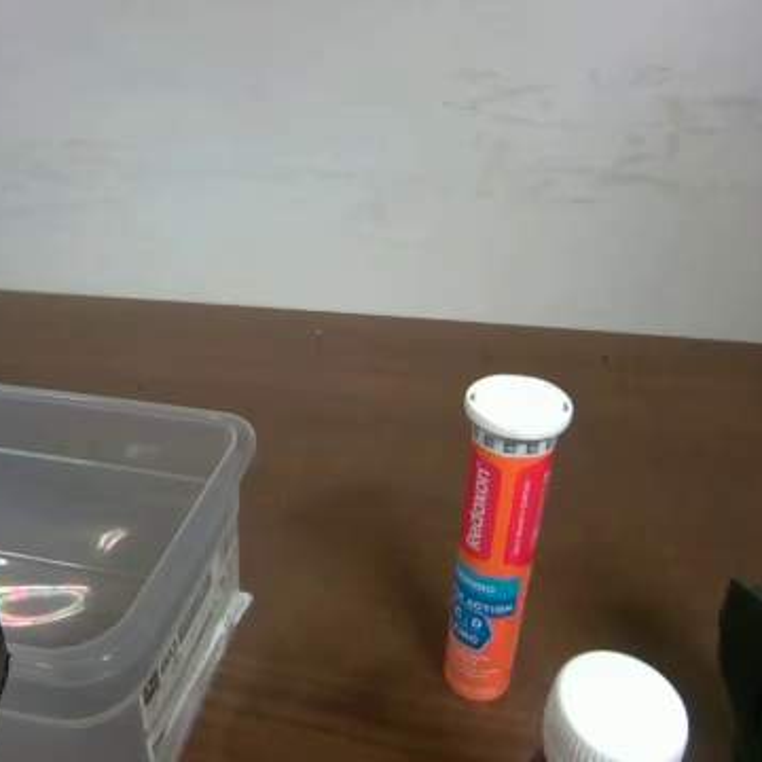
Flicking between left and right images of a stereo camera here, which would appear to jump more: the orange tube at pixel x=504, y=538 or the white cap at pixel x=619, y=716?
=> The white cap
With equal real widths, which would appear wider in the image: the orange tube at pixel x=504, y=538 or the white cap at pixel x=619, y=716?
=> The white cap
